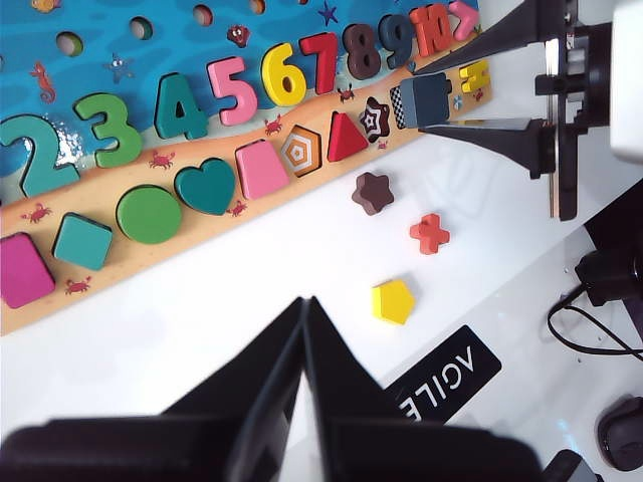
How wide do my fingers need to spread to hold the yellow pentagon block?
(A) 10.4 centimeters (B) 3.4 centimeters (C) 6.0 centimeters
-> (B)
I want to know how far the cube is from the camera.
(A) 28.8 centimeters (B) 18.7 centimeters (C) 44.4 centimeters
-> (A)
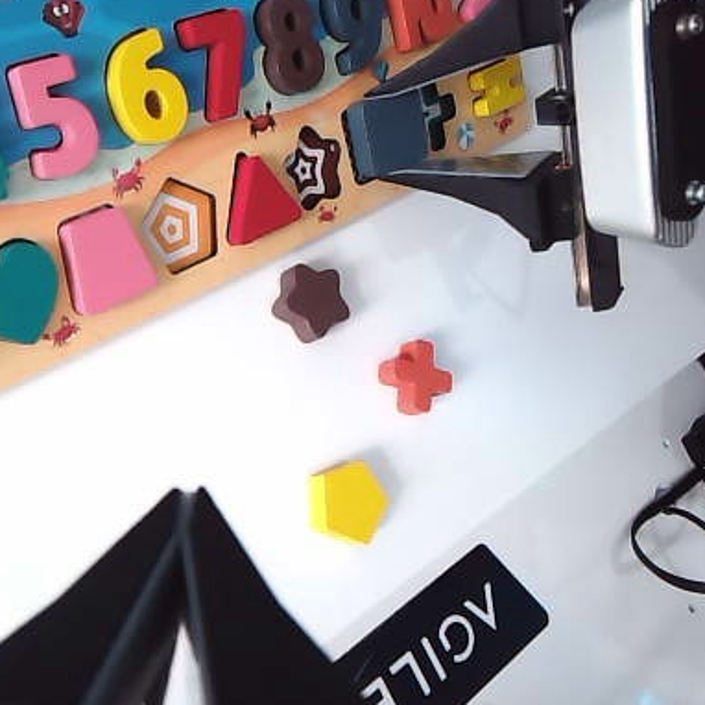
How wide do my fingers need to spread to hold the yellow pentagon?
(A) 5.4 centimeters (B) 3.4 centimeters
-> (B)
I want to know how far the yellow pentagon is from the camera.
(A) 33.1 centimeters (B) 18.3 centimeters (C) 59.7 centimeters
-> (A)
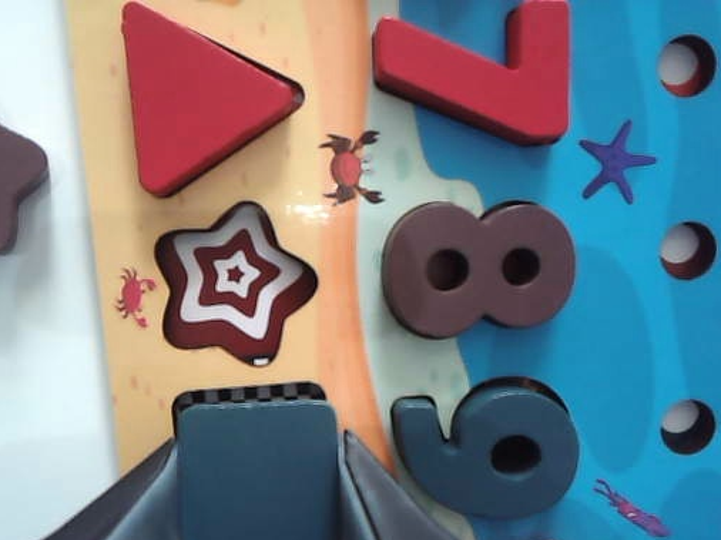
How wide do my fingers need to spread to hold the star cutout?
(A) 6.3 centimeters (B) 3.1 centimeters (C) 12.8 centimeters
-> (B)
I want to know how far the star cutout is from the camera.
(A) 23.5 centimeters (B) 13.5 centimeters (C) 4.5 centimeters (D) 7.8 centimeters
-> (B)
